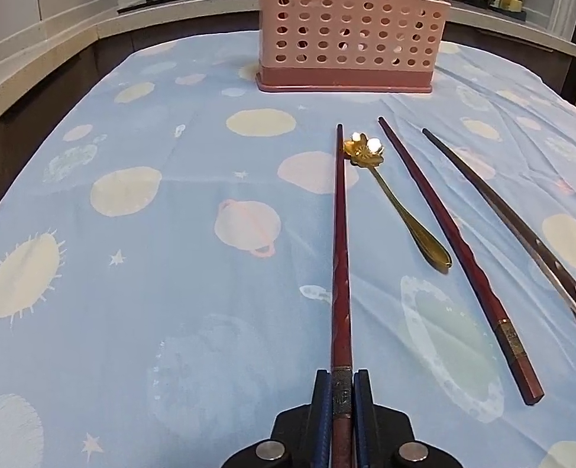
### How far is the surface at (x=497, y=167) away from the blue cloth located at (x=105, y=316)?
It comes to 27.1 cm.

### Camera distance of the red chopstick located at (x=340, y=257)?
That's 16.9 cm.

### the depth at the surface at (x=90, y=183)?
I'd say 22.7 cm.

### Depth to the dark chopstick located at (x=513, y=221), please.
19.2 cm, roughly.

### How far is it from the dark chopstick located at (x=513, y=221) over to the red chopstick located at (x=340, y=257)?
Just about 11.6 cm.

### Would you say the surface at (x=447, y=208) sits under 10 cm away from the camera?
No

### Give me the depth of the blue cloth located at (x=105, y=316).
About 14.8 cm.

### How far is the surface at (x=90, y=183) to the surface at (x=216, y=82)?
Around 18.6 cm.

